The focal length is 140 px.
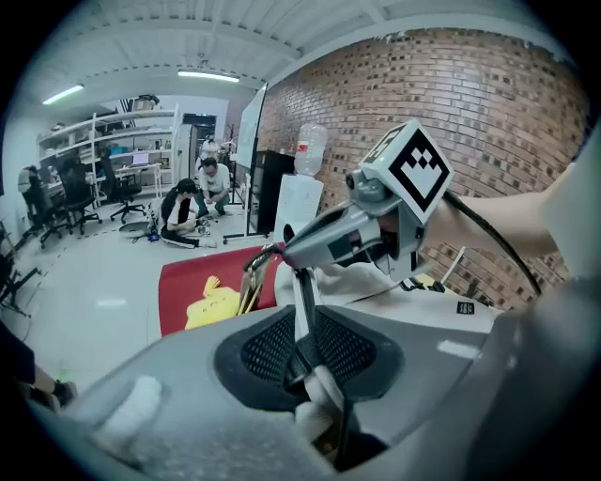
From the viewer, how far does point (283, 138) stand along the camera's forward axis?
185.5 centimetres

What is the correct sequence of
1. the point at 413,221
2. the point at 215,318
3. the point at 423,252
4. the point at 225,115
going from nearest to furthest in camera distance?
the point at 413,221, the point at 215,318, the point at 423,252, the point at 225,115

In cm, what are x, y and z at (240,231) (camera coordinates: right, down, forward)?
(-81.9, -6.5, 180.7)

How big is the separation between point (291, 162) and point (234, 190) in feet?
5.022

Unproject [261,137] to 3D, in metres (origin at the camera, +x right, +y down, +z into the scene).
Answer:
(-0.819, -1.991, 2.464)

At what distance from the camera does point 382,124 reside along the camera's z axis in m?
0.813

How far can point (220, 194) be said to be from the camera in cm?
180.5

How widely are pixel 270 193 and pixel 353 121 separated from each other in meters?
1.157

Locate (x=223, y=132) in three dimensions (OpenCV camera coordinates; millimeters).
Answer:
(-2274, -2978, 3231)

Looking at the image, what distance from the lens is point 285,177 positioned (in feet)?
4.044

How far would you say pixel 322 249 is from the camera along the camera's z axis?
0.440 feet

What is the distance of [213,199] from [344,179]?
1.736 m

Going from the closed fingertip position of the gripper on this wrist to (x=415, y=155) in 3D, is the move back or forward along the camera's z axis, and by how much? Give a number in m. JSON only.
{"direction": "back", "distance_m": 0.021}

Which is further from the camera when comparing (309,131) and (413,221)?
(309,131)

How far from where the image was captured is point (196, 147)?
337.1cm

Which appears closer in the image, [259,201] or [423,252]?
[423,252]

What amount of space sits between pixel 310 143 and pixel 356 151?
389 millimetres

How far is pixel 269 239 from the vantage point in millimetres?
1790

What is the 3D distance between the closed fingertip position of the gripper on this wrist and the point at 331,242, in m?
0.055

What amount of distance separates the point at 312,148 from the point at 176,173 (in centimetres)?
426.3

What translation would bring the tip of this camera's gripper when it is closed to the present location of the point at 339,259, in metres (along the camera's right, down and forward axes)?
(0.029, -0.030, 0.027)

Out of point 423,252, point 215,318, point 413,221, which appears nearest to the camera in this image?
point 413,221

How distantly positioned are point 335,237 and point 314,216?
4.078ft

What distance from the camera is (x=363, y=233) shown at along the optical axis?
12.6cm

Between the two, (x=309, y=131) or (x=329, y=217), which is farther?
(x=309, y=131)

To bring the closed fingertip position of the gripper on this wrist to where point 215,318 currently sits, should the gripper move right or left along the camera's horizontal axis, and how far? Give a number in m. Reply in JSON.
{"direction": "left", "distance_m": 0.111}

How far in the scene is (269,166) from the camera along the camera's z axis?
1497 millimetres
